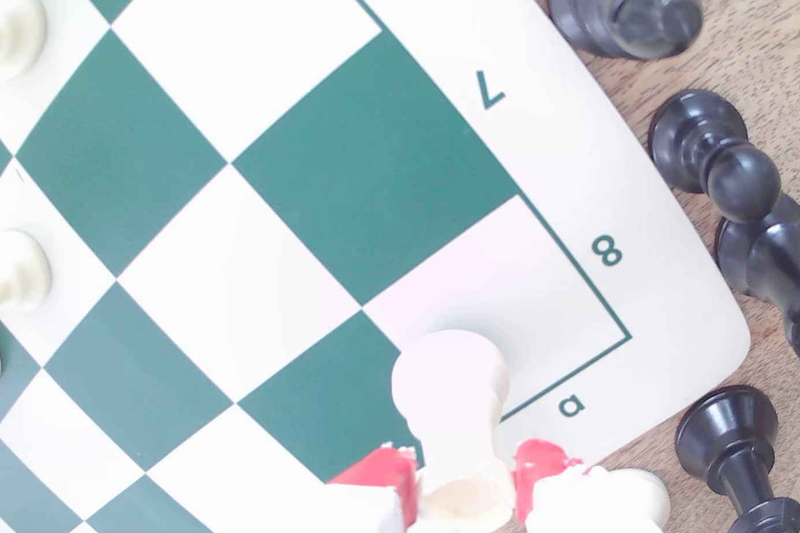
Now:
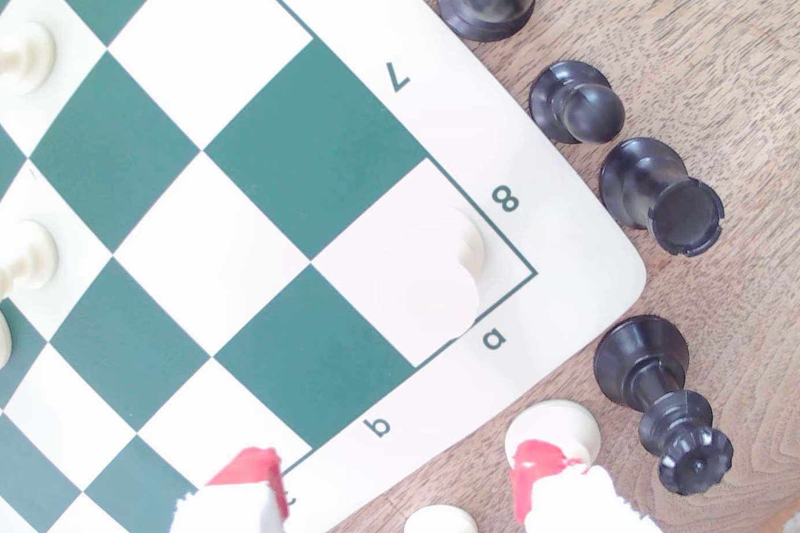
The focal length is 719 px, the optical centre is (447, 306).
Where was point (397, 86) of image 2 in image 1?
[487, 102]
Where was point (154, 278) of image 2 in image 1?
[167, 310]
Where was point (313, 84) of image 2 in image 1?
[378, 89]
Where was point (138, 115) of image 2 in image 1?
[149, 113]
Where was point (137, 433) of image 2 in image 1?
[146, 472]
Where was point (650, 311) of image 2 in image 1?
[745, 381]
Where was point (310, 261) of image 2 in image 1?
[361, 307]
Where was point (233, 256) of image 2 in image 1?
[265, 293]
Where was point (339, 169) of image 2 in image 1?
[406, 200]
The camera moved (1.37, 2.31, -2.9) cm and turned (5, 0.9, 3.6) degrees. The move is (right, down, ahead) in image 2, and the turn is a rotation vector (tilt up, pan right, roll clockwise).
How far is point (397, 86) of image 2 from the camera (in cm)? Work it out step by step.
In image 1: (487, 102)
Lens distortion: too large to triangulate
Depth by eye ≈ 14.6 cm
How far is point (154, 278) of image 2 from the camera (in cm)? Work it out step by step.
In image 1: (167, 310)
Lens distortion: too large to triangulate
Depth by eye ≈ 16.3 cm
